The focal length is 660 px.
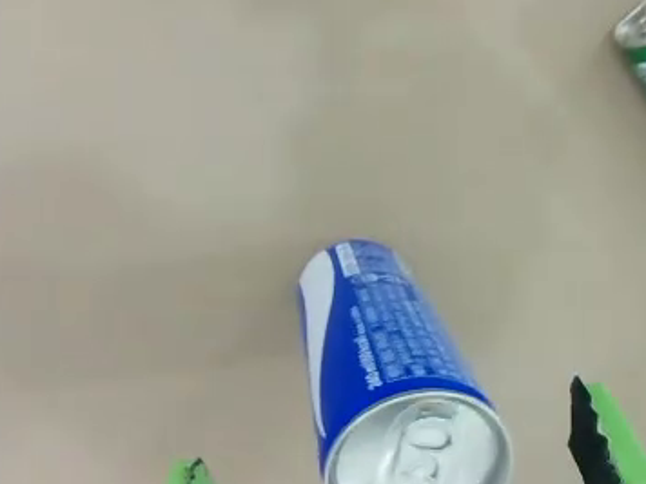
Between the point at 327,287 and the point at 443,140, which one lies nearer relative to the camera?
the point at 327,287

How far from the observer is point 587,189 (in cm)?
28.1

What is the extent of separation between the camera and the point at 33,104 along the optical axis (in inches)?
9.87

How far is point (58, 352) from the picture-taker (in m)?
0.285

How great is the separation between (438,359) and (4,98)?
0.203 metres

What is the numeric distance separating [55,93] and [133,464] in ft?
0.594

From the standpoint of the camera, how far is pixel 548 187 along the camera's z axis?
0.279m

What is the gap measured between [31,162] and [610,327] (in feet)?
0.918

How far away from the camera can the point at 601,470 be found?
0.111 metres

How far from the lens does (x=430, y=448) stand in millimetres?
160

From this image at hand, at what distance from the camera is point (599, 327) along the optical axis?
0.303 metres

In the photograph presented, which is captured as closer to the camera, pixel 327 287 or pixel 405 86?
pixel 327 287

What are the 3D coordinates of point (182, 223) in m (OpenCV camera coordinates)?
(-0.059, -0.008, 0.271)

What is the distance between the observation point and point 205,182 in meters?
0.267

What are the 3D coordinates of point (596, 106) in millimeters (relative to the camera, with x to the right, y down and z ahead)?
(120, -61, 269)

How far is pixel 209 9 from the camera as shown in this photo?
24.6 centimetres

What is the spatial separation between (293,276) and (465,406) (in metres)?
0.137

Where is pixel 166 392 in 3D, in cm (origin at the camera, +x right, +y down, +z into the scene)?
(-7.3, 7.0, 29.5)

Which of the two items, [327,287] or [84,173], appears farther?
[84,173]

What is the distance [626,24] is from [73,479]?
0.340 m

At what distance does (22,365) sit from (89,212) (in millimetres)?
84
